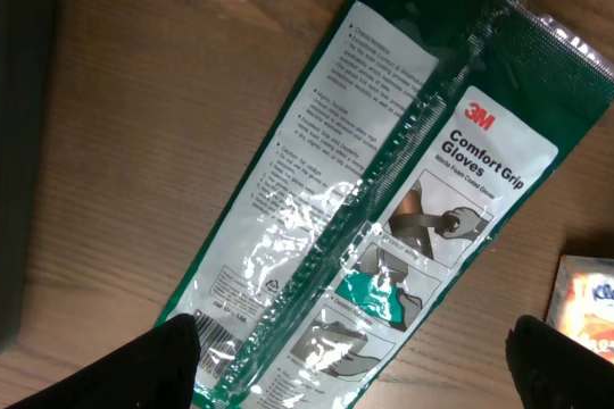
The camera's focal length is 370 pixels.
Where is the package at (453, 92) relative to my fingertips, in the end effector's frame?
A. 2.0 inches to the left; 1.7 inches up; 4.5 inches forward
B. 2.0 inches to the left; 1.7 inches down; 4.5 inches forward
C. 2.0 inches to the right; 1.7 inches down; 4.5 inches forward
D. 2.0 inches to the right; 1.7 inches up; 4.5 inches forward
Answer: D.
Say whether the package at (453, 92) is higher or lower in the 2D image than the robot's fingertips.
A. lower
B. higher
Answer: B.
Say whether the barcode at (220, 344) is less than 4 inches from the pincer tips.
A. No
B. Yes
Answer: A.
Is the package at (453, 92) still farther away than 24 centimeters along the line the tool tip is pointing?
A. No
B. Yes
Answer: A.
